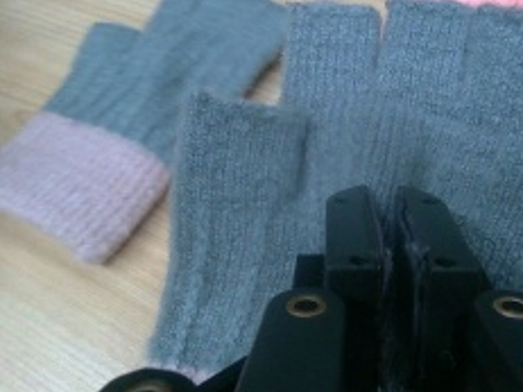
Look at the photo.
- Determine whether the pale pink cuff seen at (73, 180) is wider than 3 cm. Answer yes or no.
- Yes.
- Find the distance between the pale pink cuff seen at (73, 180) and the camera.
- Roughly 20.8 cm from the viewpoint.
